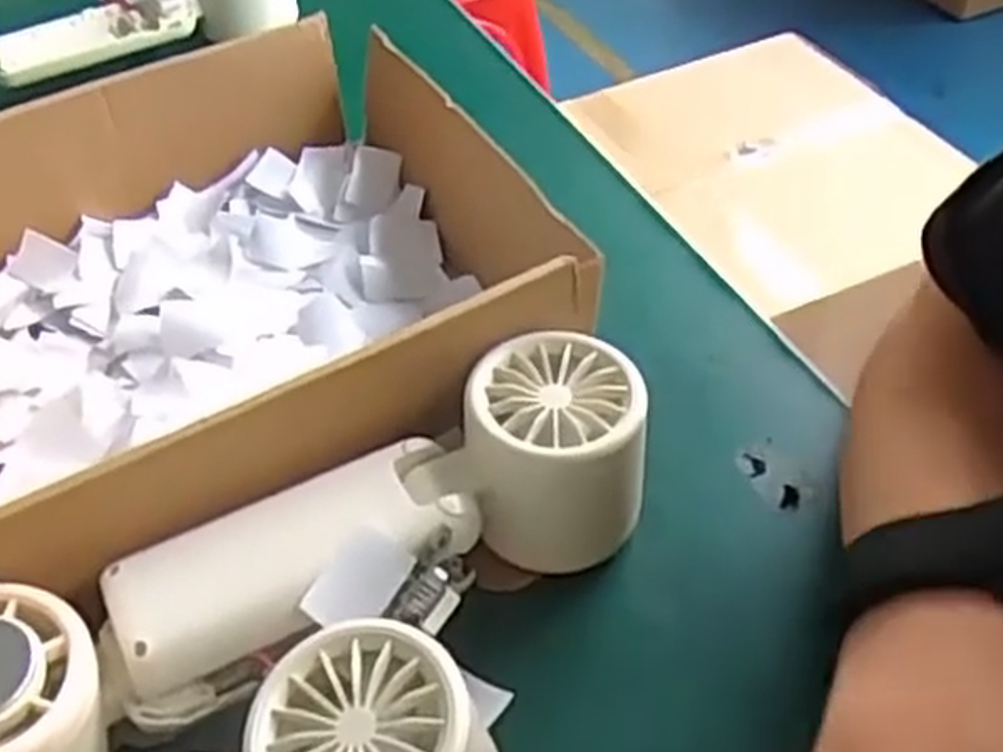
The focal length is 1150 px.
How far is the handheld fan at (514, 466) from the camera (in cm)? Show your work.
Edge pixels: (101, 591), (647, 423)
True span ≈ 17.0 cm
Apparent span = √((647 - 101)² + (591 - 423)²) = 571 px
Distance = focal length · true span / apparent span = 1150 · 17.0 / 571 = 34.2 cm
